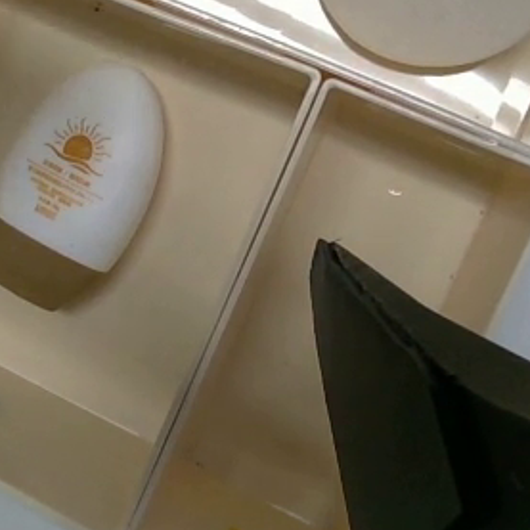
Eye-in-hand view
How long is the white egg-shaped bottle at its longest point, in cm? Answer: About 9.9 centimeters, I think.
